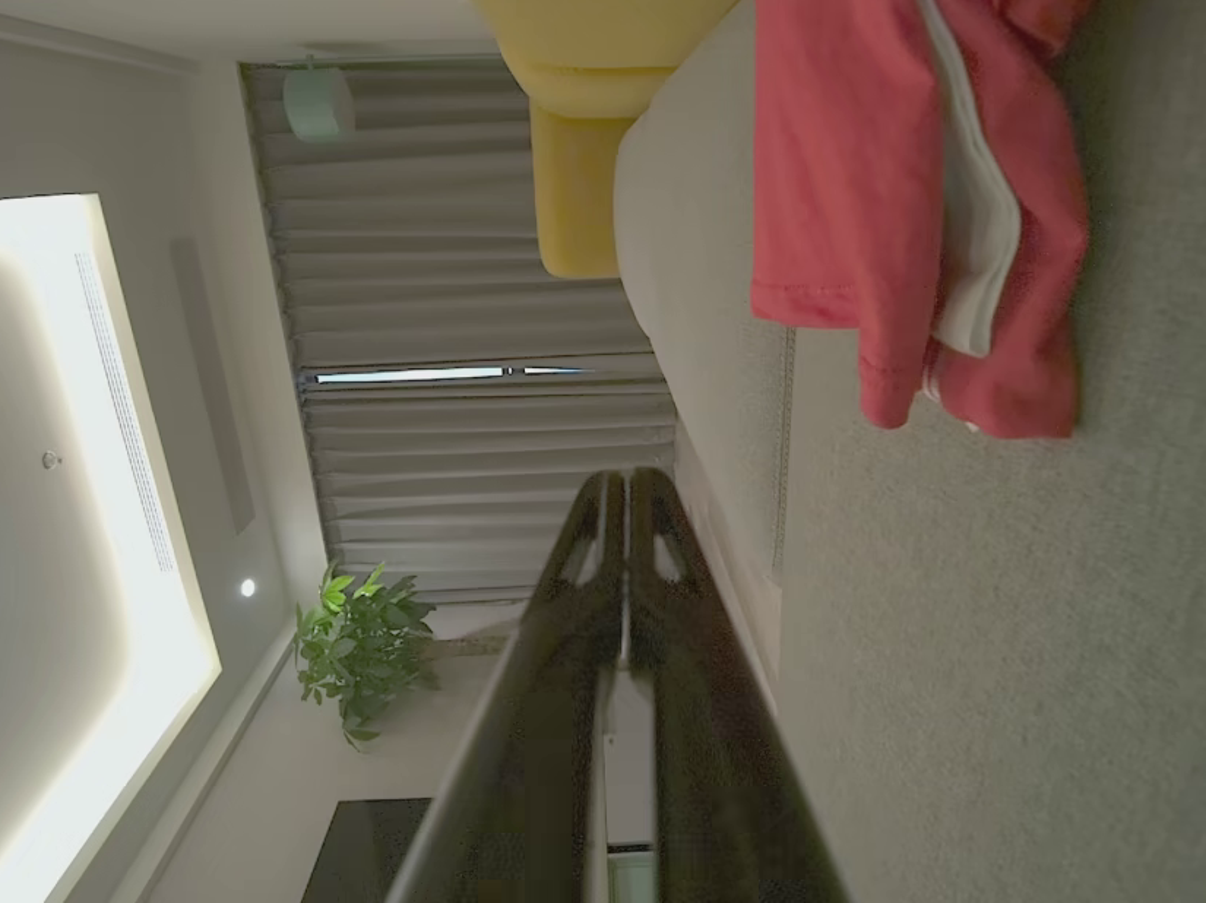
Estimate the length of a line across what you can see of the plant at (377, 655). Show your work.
Actual size: about 59.0 cm
Edges: (296, 661), (423, 652)
Size in the image = sqrt((423 - 296)^2 + (661 - 652)^2) = 127 px
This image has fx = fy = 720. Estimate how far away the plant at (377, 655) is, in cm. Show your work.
Distance = focal length * actual size / size in the image = 720 * 59.0 / 127 = 334.5 cm
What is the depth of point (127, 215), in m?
2.91
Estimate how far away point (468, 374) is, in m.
3.86
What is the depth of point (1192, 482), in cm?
13.4
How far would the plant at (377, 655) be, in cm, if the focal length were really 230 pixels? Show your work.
Distance = focal length * actual size / size in the image = 230 * 59.0 / 127 = 106.9 cm
